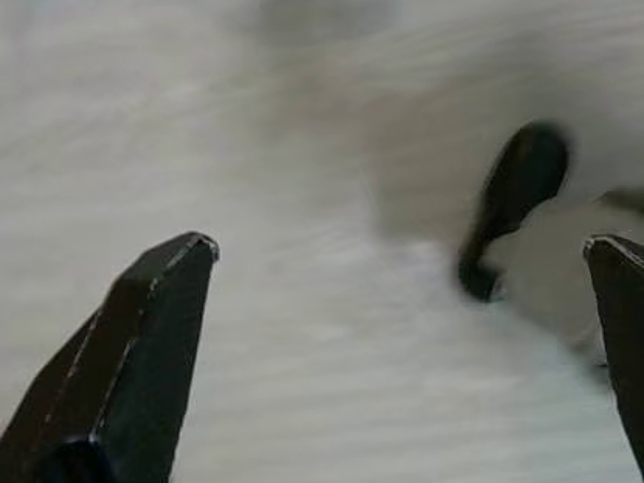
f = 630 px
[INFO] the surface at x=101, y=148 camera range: 699 mm
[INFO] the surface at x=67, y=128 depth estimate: 703 mm
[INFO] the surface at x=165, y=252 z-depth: 96 mm
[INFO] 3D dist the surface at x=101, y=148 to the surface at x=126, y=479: 673 mm
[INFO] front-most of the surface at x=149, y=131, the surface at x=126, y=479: The surface at x=126, y=479
